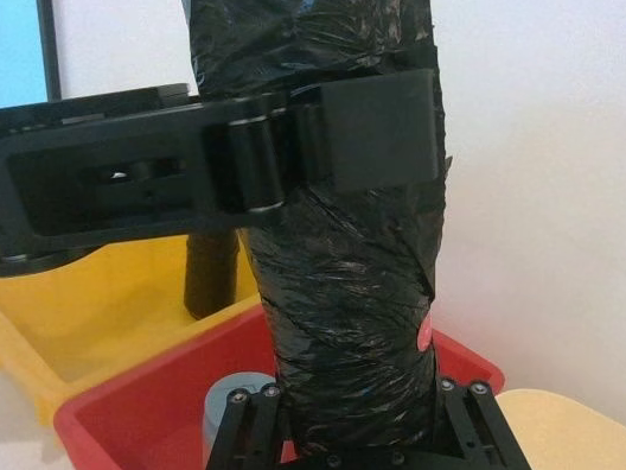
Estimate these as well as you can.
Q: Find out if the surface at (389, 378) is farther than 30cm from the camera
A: No.
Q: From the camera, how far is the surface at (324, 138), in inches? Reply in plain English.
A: The surface at (324, 138) is at a depth of 3.7in.
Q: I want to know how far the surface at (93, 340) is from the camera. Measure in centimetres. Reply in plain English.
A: The depth of the surface at (93, 340) is 40.2cm.
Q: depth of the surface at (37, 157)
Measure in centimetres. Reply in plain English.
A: The z-distance from the camera to the surface at (37, 157) is 7.1cm.
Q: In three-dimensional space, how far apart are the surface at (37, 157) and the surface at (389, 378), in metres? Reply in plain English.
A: The vector from the surface at (37, 157) to the surface at (389, 378) has a length of 0.090m.
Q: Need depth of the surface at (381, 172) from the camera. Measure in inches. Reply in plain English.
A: The estimated depth of the surface at (381, 172) from the camera is 3.4in.
